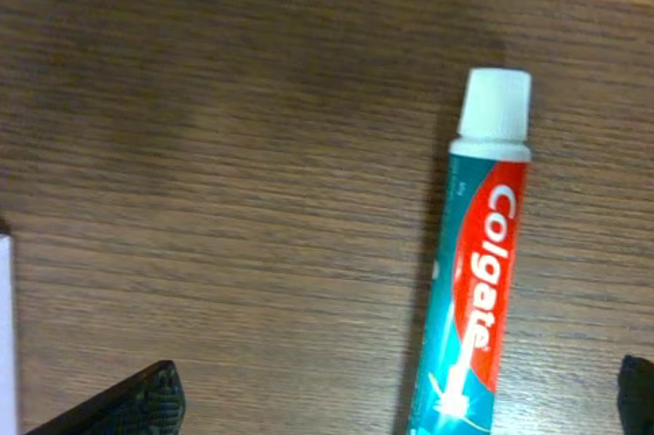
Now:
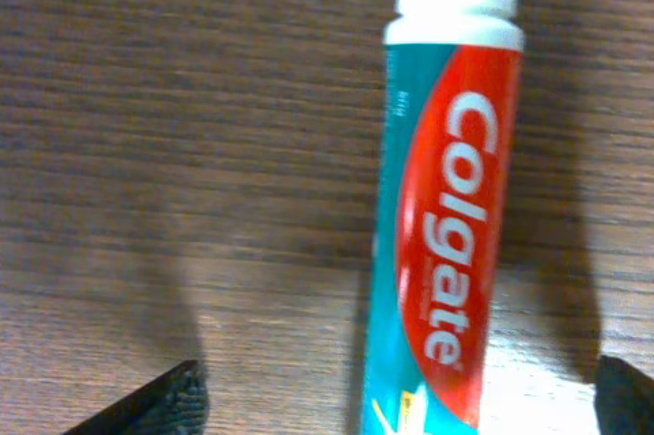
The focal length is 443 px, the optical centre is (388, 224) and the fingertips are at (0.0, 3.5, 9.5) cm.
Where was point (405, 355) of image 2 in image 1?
[453, 340]
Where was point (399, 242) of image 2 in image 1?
[454, 269]
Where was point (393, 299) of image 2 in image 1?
[448, 305]
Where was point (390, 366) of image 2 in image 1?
[442, 347]
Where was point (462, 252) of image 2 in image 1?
[493, 275]
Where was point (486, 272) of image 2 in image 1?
[506, 288]
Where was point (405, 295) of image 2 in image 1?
[456, 302]
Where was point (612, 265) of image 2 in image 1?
[583, 289]
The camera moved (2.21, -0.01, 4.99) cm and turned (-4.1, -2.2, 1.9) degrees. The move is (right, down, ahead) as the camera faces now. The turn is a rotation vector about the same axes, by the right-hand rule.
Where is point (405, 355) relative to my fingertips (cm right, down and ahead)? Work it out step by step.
Same point in image 1: (453, 340)
Lens distortion: small
Without the rotation = (453, 340) rotated by (4.1, 2.2, -1.9) degrees = (473, 305)
Disparity in x = 473 - 405 = 68 px
Pixels from centre = 473 - 388 = 85 px
Depth = (focal length · move right - pixels from centre · move ahead) / disparity = (443 · 2.21 - 85 · 4.99) / 68 = (979.03 - 424.15) / 68 = 554.88 / 68 = 8.2 cm
Right of the camera = (x - centre x) · depth / focal length = (405 - 388) · 8.2 / 443 = 0.3 cm
Down from the camera = (y - centre y) · depth / focal length = (355 - 224) · 8.2 / 443 = 2.4 cm
Offset = (right, down, depth) - fingertips = (0.3, 2.4, 8.2) - (0.0, 3.5, 9.5) = (0.3, -1.1, -1.3) cm
Would closing now pinch that exact spot? maybe
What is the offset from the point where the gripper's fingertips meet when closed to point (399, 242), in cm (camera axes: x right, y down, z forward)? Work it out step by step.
Same point in image 1: (454, 269)
Lens distortion: small
Without the rotation = (454, 269) rotated by (4.1, 2.2, -1.9) degrees = (472, 235)
Disparity in x = 472 - 399 = 73 px
Pixels from centre = 472 - 388 = 84 px
Depth = (focal length · move right - pixels from centre · move ahead) / disparity = (443 · 2.21 - 84 · 4.99) / 73 = (979.03 - 419.16) / 73 = 559.87 / 73 = 7.7 cm
Right of the camera = (x - centre x) · depth / focal length = (399 - 388) · 7.7 / 443 = 0.2 cm
Down from the camera = (y - centre y) · depth / focal length = (242 - 224) · 7.7 / 443 = 0.3 cm
Offset = (right, down, depth) - fingertips = (0.2, 0.3, 7.7) - (0.0, 3.5, 9.5) = (0.2, -3.2, -1.8) cm
Would closing now pinch that exact spot? no
